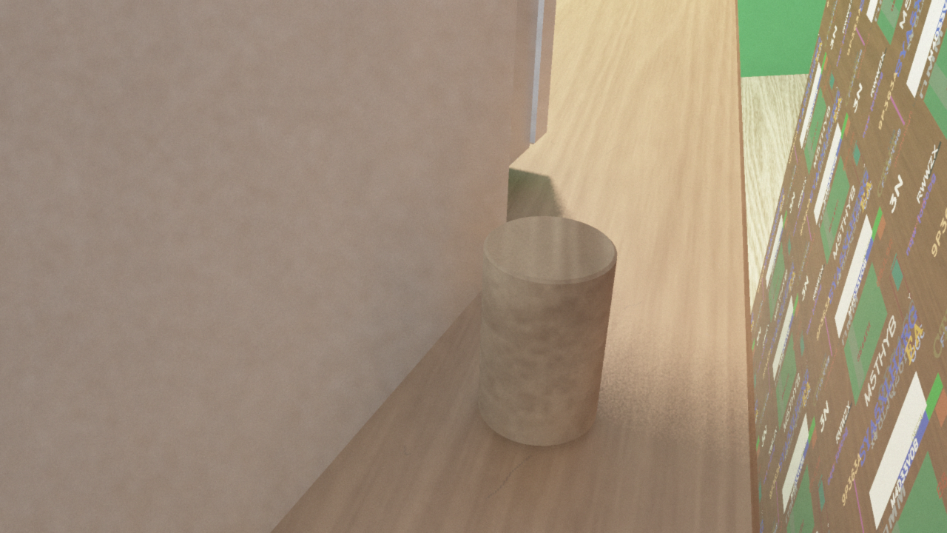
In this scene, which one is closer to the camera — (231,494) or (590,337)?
(231,494)

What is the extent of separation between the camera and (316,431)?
0.168 m

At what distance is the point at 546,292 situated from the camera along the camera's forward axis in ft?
0.529

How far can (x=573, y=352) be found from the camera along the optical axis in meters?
0.170

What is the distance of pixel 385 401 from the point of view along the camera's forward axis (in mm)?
195

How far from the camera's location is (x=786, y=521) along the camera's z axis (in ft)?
3.215

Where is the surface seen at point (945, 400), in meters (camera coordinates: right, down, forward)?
(0.314, 0.089, 0.547)

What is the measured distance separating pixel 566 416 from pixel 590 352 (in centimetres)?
1.6

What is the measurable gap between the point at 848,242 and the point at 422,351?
31.65 inches

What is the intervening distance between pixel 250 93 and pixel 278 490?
0.078 metres

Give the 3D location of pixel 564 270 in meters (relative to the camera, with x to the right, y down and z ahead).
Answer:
(0.018, 0.001, 0.163)

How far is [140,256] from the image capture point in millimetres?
111

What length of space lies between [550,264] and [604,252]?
0.042 feet

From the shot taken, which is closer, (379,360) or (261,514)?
(261,514)

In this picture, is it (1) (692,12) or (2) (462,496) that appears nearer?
(2) (462,496)

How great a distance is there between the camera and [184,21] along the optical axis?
0.355ft

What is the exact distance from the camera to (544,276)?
161mm
